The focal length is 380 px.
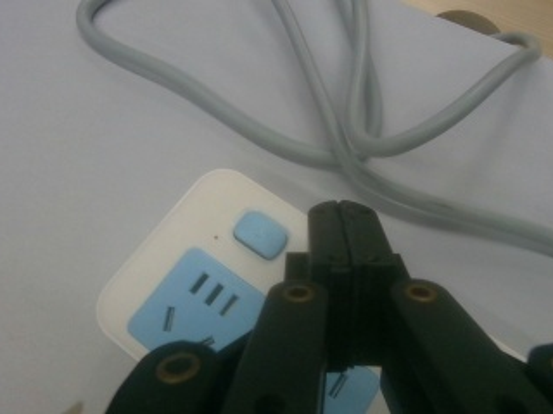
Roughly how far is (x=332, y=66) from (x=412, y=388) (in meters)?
0.167

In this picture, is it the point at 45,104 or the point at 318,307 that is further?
the point at 45,104

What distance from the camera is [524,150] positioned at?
0.567 feet

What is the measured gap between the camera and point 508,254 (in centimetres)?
15.5

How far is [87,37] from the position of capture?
205 mm

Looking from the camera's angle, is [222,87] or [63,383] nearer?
[63,383]

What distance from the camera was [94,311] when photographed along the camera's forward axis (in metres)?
0.155

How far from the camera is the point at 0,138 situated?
18.6 cm

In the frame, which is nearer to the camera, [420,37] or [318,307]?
[318,307]

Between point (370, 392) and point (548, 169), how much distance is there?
13.8 cm

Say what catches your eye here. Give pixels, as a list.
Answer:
- cable [424, 137]

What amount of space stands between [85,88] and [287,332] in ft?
0.602

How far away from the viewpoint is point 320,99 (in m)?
0.175

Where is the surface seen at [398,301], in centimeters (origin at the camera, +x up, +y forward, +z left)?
(-1.7, 6.8, -2.3)

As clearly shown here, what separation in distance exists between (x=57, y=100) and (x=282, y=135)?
11.3 cm

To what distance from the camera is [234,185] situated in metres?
0.140

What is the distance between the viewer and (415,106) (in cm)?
18.4

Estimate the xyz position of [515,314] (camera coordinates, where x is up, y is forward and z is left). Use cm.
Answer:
(-4.4, 14.6, -9.8)
